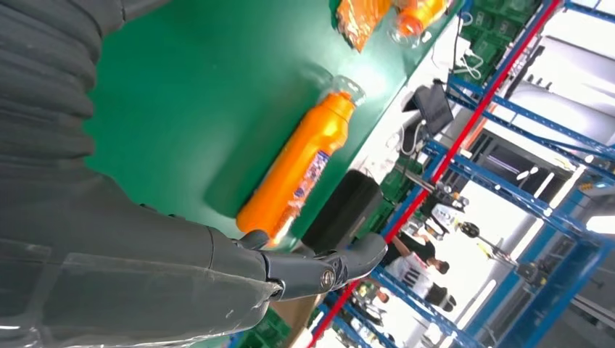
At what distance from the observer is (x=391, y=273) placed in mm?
2562

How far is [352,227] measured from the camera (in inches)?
32.48

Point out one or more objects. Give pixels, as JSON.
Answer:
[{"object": "orange bottle", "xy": [294, 170]}]
